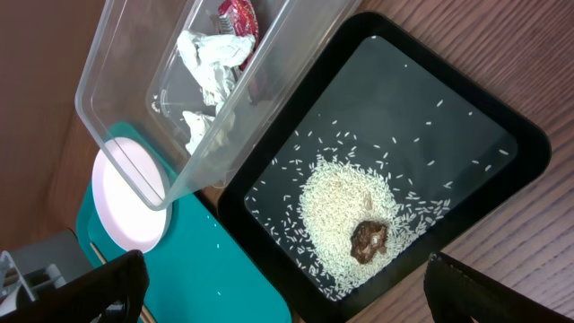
**Estimate how far from the lens the surface at column 479, row 301 is. Round it.**
~7 cm

**What's the camera's distance to the surface at column 473, row 287? Round it.**
~7 cm

**What's the straight distance from the surface at column 473, row 287 over to the surface at column 278, row 161? Round it.**
~28 cm

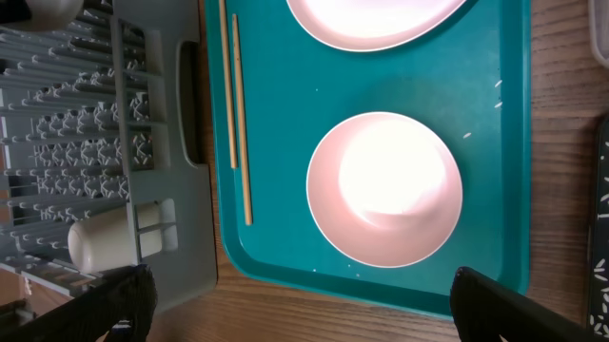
**Estimate how far from the lens the surface at column 227, row 90 is. Round it.**
~36 cm

**What's the camera's distance to the surface at column 235, row 123? Round it.**
~36 cm

**What's the straight distance from the surface at column 140, row 153 over to the surface at column 227, row 90? Round it.**
~12 cm

